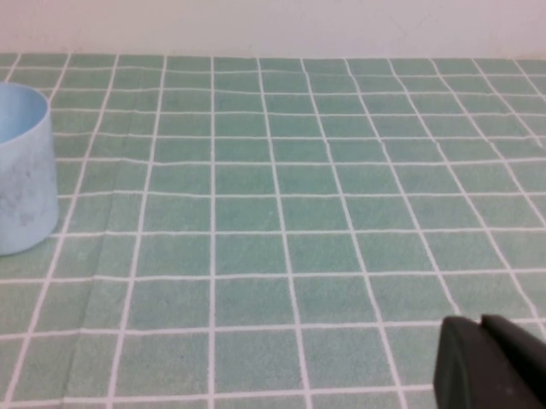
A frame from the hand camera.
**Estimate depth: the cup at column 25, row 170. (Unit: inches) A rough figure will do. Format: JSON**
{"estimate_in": 12}

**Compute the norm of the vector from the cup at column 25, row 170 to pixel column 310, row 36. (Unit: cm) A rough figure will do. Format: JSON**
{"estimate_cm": 39}

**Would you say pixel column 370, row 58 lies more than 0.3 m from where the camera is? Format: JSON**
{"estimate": true}

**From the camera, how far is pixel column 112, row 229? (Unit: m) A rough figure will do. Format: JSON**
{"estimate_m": 0.35}

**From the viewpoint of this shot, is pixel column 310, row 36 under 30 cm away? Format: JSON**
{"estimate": false}

